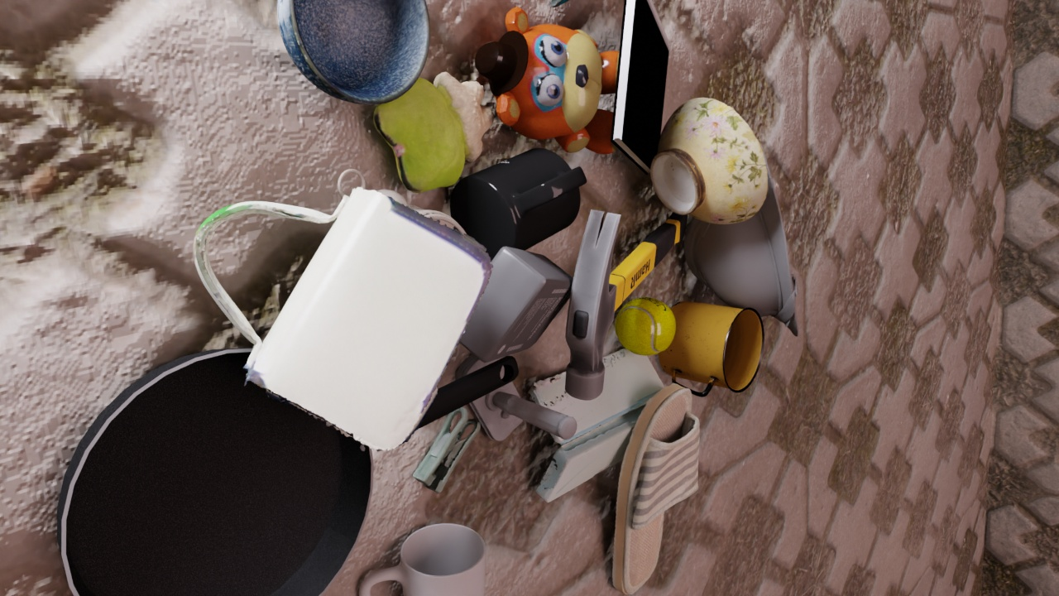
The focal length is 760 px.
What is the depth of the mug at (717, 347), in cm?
91.5
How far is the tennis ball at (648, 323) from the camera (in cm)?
84.2
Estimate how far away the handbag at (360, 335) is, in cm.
49.7
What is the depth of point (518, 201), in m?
0.61
